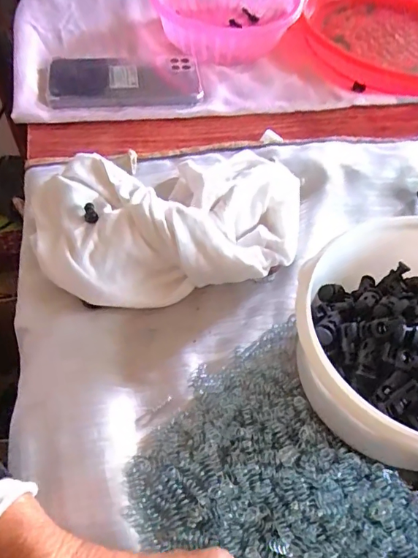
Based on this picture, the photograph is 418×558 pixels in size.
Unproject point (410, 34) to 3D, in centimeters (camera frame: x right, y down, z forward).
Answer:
(25.2, -30.4, 61.7)

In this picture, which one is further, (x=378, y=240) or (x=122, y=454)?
(x=378, y=240)

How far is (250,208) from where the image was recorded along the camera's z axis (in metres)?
0.360

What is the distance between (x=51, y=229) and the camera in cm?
36.7

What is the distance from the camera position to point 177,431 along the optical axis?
29.7 centimetres

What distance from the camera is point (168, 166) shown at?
1.563 ft

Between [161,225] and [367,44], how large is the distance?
0.446 m

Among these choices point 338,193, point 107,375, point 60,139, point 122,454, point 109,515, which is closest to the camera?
point 109,515

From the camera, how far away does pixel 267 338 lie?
34.7 cm

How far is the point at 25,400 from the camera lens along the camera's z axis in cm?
31.1

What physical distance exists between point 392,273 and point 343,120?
254mm

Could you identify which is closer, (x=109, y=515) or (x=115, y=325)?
(x=109, y=515)

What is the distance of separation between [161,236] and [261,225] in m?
0.083

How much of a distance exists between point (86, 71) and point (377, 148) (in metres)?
0.353

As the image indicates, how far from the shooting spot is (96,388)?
1.016 ft

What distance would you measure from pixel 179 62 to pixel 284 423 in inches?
18.35

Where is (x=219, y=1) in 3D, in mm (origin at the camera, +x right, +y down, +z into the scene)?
(13, -403, 709)

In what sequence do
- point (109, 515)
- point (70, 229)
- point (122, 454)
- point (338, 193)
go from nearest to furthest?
point (109, 515), point (122, 454), point (70, 229), point (338, 193)

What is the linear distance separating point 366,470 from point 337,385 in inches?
2.59

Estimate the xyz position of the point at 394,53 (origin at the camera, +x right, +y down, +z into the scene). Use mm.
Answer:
(229, -278, 608)

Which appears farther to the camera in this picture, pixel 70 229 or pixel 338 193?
pixel 338 193

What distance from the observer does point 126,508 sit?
261 mm

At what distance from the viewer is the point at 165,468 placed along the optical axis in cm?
27.7
